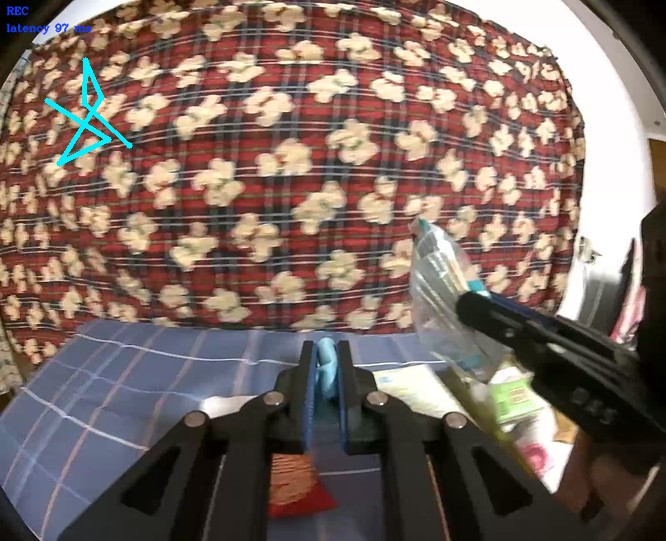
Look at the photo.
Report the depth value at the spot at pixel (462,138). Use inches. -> 14.4 in
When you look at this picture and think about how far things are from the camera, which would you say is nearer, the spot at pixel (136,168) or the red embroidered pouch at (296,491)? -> the red embroidered pouch at (296,491)
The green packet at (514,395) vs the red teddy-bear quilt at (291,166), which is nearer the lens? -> the green packet
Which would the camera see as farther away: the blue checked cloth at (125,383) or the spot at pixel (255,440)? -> the blue checked cloth at (125,383)
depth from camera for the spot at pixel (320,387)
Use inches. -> 3.9 in
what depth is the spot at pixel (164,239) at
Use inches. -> 13.6 in
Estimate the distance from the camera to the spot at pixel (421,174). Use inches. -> 14.9 in
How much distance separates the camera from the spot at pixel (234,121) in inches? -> 11.8 in
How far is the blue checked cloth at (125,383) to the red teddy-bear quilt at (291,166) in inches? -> 15.5 in
